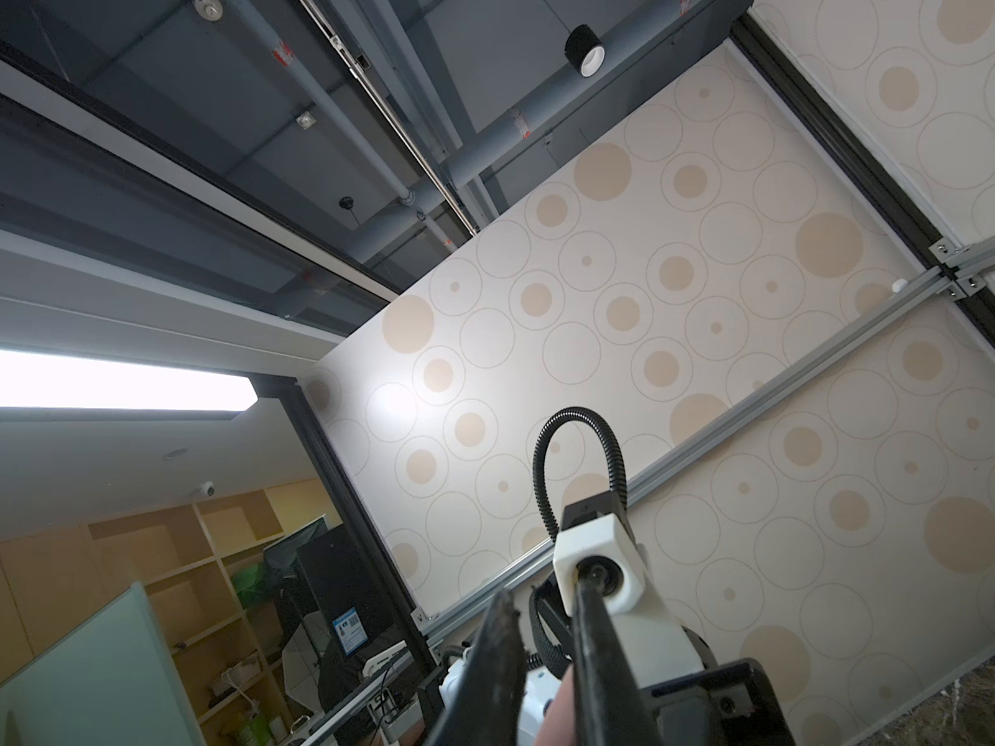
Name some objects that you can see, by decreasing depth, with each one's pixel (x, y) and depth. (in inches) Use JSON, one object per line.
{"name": "black computer monitor", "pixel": [346, 594], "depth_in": 33.1}
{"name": "frosted glass panel", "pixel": [695, 251], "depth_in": 28.7}

